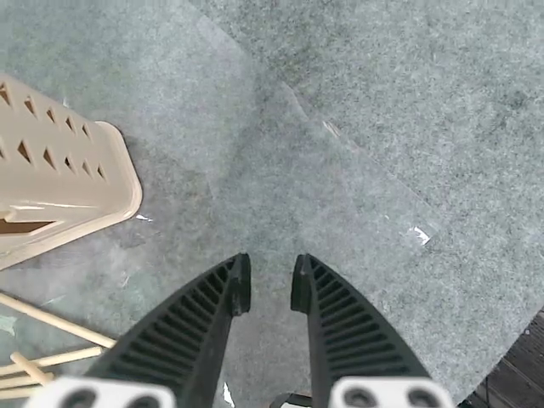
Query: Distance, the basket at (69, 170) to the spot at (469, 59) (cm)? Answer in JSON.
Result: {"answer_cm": 26.8}
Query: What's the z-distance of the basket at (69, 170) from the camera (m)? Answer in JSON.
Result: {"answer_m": 0.194}
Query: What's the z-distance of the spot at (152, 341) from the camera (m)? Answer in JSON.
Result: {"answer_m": 0.091}
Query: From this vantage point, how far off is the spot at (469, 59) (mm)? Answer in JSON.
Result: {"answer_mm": 273}
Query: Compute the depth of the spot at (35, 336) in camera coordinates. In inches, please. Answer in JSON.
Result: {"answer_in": 10.7}
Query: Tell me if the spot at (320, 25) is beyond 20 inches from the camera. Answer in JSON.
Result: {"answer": false}
